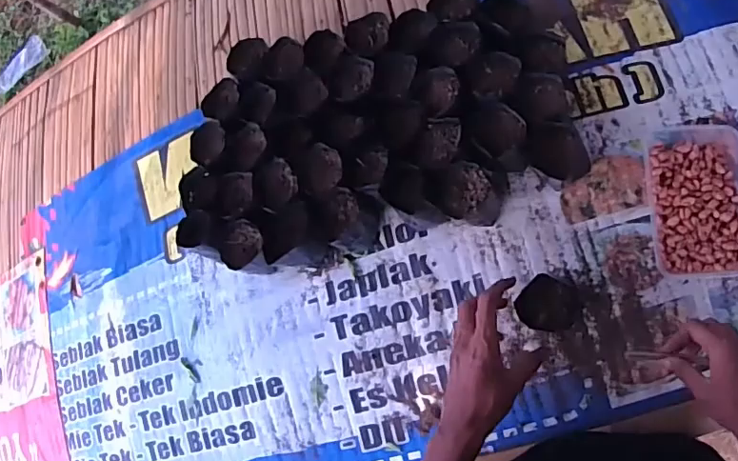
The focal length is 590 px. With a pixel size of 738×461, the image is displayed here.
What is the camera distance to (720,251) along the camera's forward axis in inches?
21.22

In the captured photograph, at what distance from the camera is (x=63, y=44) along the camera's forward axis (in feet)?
8.291

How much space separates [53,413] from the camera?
0.872 meters

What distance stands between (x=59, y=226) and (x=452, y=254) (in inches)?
28.27

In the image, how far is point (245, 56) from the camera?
775 millimetres

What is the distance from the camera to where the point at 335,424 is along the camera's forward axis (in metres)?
0.685

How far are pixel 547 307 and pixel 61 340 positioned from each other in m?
0.787

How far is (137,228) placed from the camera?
869 millimetres

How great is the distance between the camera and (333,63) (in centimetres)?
71.2

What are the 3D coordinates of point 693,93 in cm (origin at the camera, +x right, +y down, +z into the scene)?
(38.0, -17.6, 61.2)

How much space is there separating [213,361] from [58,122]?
2.039 feet

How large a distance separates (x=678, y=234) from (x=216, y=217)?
0.544m

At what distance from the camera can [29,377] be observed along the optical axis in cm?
91.4

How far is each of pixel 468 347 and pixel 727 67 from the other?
1.547 feet

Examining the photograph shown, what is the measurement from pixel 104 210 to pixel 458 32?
0.627 metres

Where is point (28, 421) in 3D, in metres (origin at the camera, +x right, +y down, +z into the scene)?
(-0.649, 0.315, 0.903)

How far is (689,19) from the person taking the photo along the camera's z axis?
0.639 m

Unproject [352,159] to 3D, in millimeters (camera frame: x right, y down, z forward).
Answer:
(-21, -83, 688)
